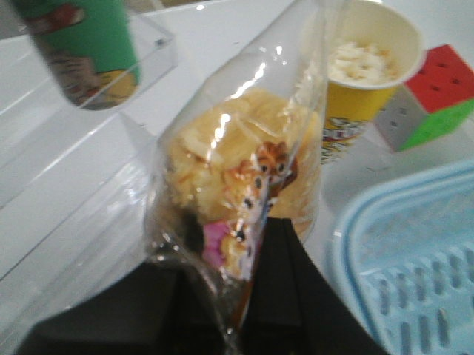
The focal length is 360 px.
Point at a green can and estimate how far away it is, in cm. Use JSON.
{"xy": [81, 36], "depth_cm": 22.8}
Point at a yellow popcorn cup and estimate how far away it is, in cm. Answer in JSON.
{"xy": [369, 22], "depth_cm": 36.7}
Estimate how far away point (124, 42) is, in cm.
26.2
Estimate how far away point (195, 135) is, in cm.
11.3
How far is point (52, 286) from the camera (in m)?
0.416
